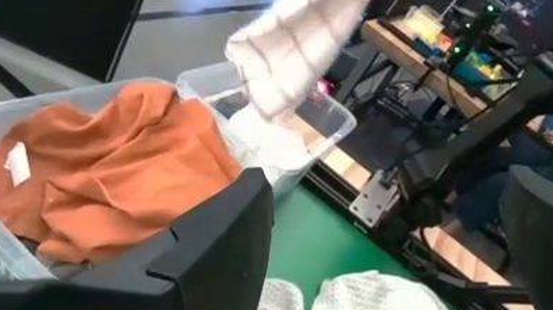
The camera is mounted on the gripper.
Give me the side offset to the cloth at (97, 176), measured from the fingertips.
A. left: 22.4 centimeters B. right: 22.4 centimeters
A.

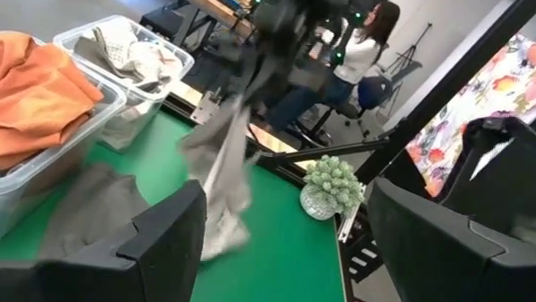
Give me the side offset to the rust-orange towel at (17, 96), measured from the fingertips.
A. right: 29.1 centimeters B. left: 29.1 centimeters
B.

